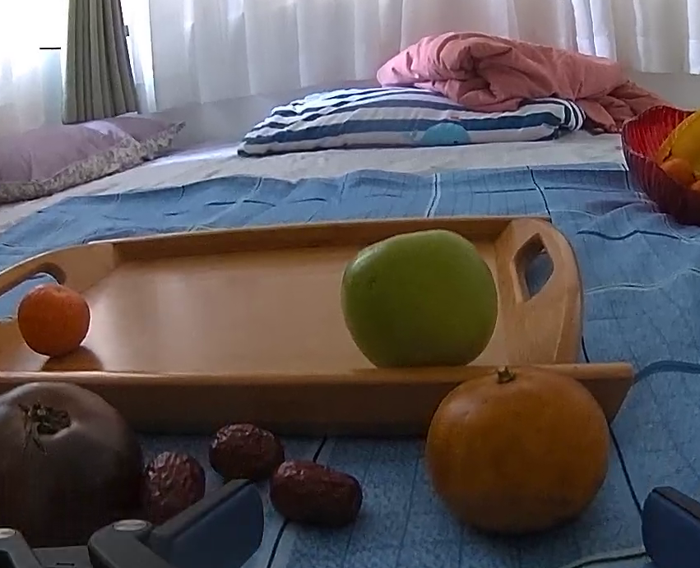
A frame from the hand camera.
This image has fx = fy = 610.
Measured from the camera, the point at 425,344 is 22.6 centimeters away.
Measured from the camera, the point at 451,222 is 44.7 centimeters away.
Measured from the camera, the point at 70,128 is 154.9 centimeters away.
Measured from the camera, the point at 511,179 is 67.7 centimeters away.
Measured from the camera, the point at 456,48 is 118.4 centimeters away.
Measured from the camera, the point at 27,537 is 15.8 centimeters away.
